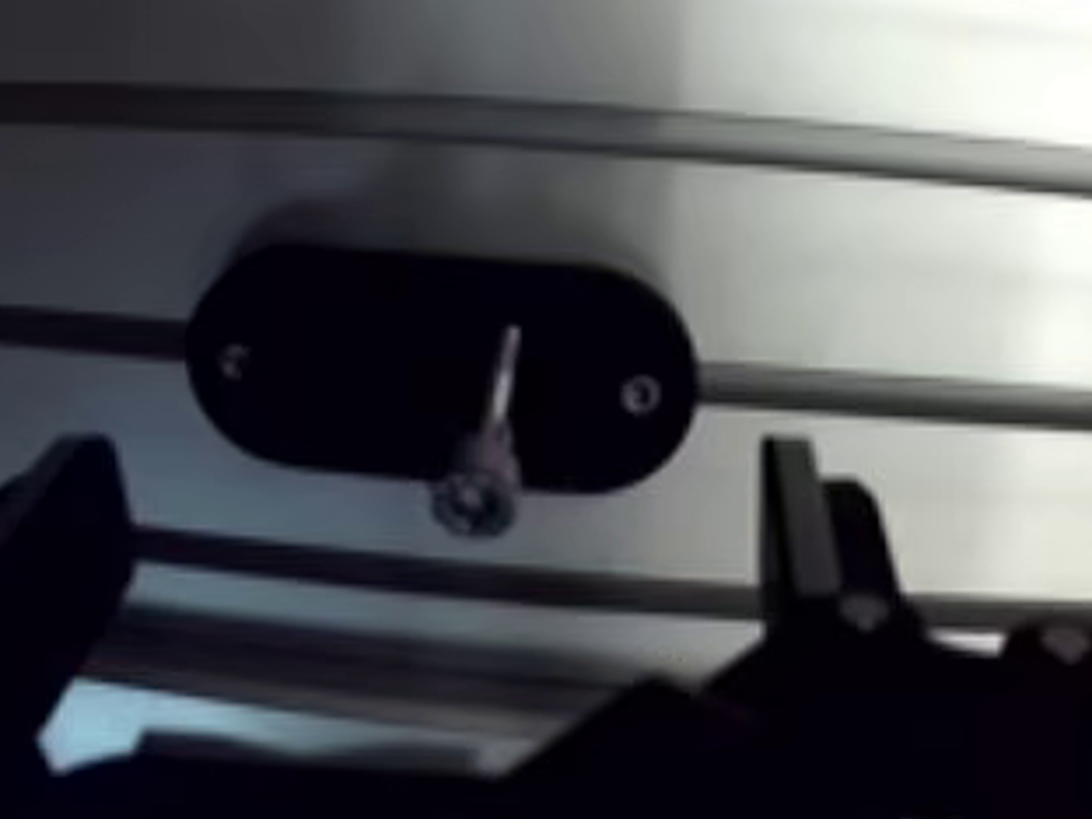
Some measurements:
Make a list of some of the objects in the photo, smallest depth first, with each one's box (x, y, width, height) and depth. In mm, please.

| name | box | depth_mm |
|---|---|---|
| metal bolt | [430, 326, 92, 213] | 226 |
| black oval plate | [186, 245, 510, 249] | 260 |

